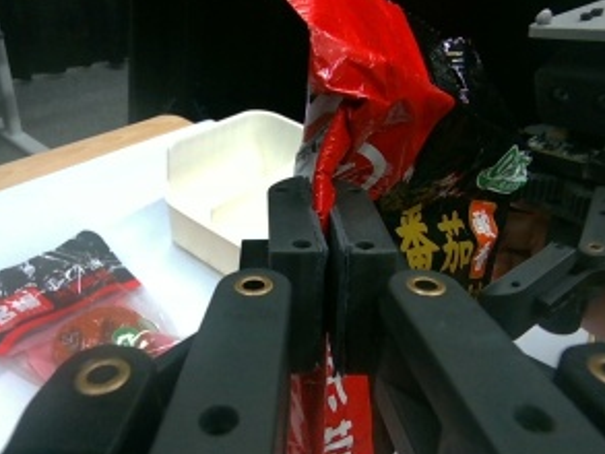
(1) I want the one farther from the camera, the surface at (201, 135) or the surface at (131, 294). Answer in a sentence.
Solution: Looking at the surface at (201, 135) and the surface at (131, 294), the one further back is the surface at (201, 135).
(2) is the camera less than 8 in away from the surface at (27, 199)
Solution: No.
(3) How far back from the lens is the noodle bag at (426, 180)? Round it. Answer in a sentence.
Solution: The camera is separated from the noodle bag at (426, 180) by 6 in.
